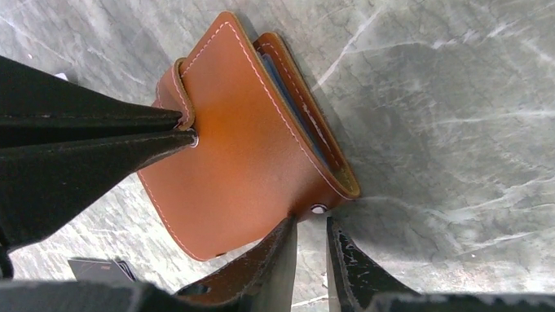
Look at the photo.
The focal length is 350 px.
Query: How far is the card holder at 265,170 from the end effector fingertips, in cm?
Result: Approximately 3.0 centimetres
